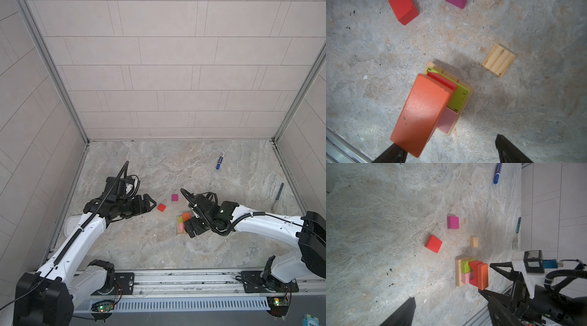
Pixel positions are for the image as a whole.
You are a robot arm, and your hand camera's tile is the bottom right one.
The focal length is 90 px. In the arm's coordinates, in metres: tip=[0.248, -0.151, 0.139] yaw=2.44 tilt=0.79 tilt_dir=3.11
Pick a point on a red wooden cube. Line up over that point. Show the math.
Red wooden cube: pixel (433, 243)
Spot straight below the gripper: (412, 275)
Gap right in the image: about 0.042 m
Gap up in the image: about 0.064 m
Image right, in the arm's axes = (cos(yaw), sin(yaw)) = (cos(2.44), sin(2.44)) = (-0.764, 0.645)
Image up, in the arm's axes = (-sin(yaw), cos(yaw)) = (-0.645, -0.764)
Move = gap right * image right + gap up * image up = 0.042 * (-0.764, 0.645) + 0.064 * (-0.645, -0.764) = (-0.073, -0.022) m
Target = tip + move = (0.248, -0.151) + (-0.073, -0.022) = (0.175, -0.173) m
Distance to move = sqrt((-0.073)^2 + (-0.022)^2) = 0.076 m
Already lined up (within 0.02 m)? 0.076 >= 0.02, so no
